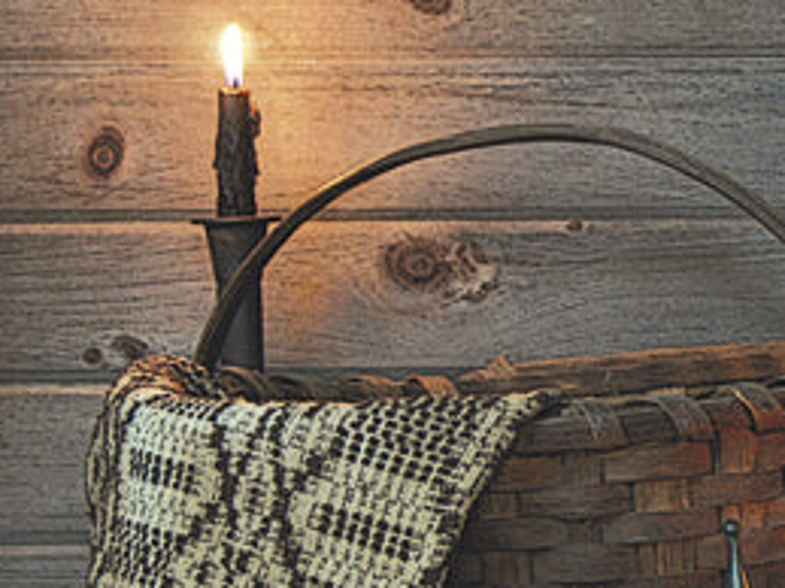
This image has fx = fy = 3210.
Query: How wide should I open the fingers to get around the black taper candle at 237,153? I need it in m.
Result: 0.02 m.
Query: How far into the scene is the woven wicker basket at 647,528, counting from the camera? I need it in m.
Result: 1.52 m.
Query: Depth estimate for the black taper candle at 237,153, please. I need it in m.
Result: 1.72 m.
